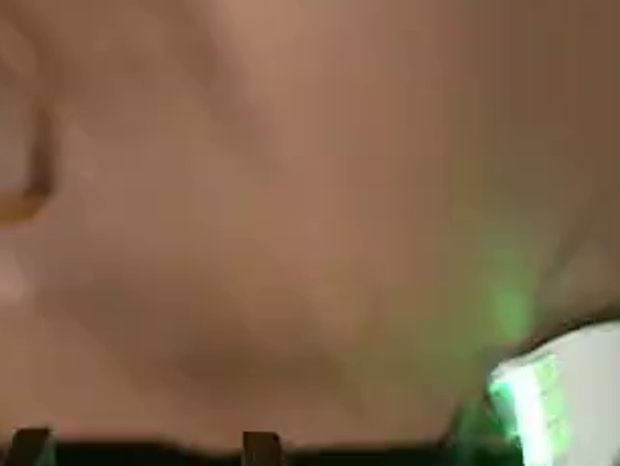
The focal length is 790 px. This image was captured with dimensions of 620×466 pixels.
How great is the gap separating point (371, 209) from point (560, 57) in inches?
6.04

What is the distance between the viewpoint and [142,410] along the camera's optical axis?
794mm

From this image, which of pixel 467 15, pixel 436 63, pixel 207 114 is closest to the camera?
pixel 467 15

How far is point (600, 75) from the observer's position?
0.423 metres

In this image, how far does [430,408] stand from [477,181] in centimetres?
33.0

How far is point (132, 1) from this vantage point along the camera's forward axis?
1.245ft

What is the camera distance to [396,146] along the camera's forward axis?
0.467 metres

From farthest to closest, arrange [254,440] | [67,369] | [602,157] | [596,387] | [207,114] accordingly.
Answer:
[67,369] > [596,387] > [602,157] > [207,114] > [254,440]

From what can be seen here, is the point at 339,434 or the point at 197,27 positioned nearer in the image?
the point at 197,27

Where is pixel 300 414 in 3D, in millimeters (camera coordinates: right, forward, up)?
(-11, 785, -177)

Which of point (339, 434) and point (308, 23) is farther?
point (339, 434)

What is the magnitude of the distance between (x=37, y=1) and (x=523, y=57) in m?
0.249

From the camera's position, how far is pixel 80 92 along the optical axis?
43.0 cm

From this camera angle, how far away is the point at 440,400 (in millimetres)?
746

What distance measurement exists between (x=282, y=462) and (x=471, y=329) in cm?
52.0

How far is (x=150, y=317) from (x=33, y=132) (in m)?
0.225

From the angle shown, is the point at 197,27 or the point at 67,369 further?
the point at 67,369

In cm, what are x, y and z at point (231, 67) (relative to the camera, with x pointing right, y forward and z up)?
(-4.2, 41.7, 8.9)

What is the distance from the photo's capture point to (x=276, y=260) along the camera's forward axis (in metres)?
0.567

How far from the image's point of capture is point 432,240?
54.2cm

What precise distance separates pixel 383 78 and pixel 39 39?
185 millimetres

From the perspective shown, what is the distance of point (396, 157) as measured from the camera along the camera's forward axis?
0.475m

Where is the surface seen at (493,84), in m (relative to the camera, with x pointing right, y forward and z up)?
(0.095, 0.427, 0.079)
